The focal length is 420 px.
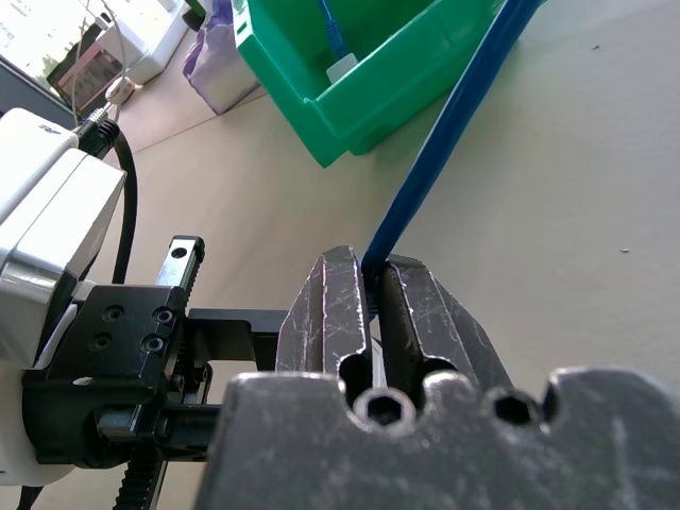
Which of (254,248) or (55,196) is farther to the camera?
(254,248)

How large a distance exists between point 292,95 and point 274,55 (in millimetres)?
28

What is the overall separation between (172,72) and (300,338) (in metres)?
0.631

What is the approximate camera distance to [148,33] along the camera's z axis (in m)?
0.637

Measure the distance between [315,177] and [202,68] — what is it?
18.7 centimetres

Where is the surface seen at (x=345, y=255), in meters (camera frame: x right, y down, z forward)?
(0.003, 0.000, 0.088)

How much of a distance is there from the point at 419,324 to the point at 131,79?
70.0 cm

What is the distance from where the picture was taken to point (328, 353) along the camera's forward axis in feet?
0.206

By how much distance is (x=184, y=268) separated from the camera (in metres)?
0.152

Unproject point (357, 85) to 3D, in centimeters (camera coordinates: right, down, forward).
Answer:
(1.2, -7.9, 19.3)

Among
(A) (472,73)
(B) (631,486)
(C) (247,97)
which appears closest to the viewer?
(B) (631,486)

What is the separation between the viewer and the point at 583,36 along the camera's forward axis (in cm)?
17.0

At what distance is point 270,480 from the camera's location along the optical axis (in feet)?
0.122

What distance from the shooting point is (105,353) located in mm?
115

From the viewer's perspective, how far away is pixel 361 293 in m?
0.076

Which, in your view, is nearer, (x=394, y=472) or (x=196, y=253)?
(x=394, y=472)

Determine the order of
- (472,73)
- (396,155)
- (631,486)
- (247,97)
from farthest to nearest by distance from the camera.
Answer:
1. (247,97)
2. (396,155)
3. (472,73)
4. (631,486)

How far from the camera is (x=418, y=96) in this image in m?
0.203

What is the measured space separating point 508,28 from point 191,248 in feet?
0.427

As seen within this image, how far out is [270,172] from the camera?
0.274m

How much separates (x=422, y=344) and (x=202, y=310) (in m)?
0.102

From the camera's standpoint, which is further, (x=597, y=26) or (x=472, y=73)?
(x=597, y=26)

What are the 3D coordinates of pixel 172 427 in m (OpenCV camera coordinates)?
(-0.046, 0.049, 0.119)
